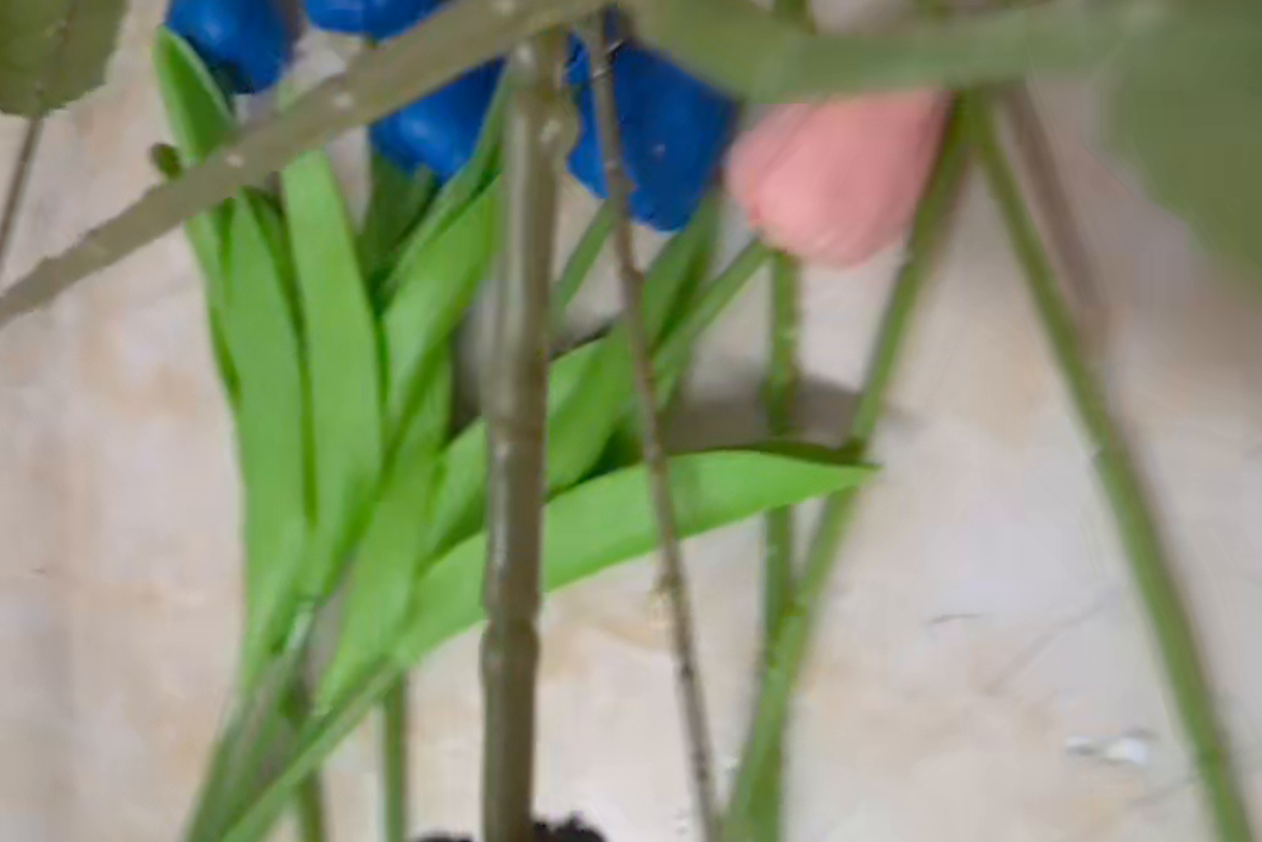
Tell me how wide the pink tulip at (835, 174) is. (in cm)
3.7 centimeters.

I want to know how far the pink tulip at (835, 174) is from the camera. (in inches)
8.6 inches.

